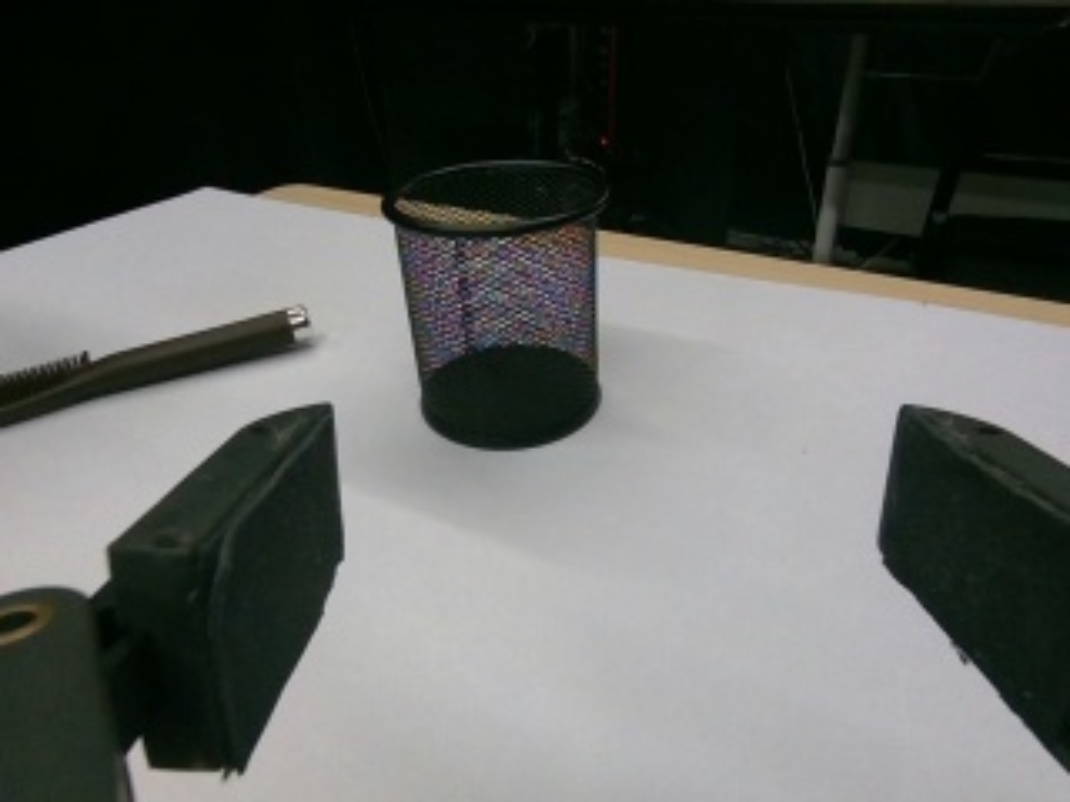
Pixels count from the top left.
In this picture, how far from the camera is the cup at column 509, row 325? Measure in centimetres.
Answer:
27.7
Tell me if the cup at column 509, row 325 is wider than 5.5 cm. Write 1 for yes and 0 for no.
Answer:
1
